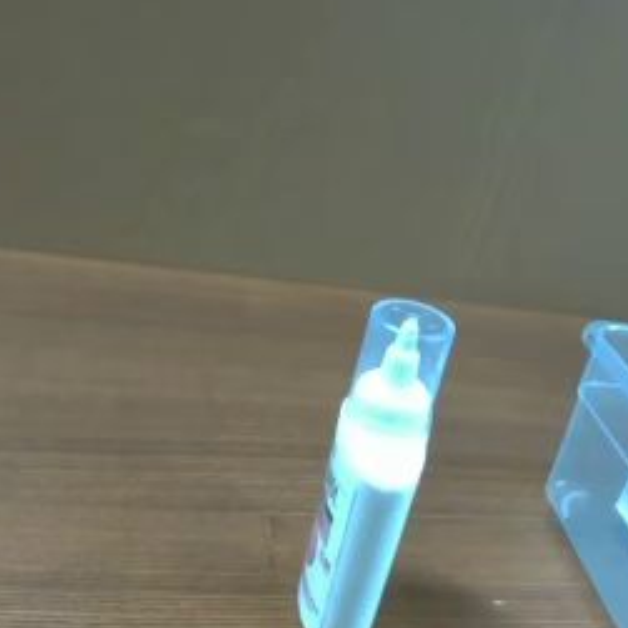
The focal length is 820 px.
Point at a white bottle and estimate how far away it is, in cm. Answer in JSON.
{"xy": [386, 414], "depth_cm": 27.5}
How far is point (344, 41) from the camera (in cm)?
53.5
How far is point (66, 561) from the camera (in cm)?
33.2
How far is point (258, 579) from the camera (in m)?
0.345
